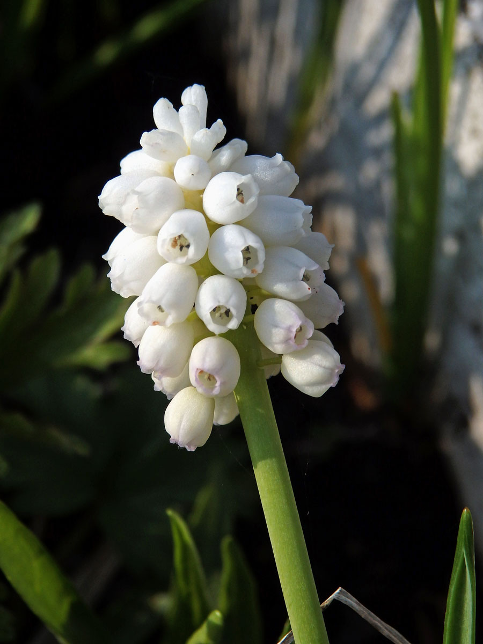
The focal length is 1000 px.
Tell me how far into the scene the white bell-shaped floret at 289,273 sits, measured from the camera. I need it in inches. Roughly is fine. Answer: 3 in
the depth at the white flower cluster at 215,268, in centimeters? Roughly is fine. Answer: 9 cm
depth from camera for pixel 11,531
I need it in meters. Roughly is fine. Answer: 0.10 m
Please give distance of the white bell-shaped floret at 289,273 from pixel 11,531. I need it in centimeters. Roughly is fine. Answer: 4 cm
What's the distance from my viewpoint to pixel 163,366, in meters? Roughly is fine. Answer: 0.09 m
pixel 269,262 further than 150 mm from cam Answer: Nope
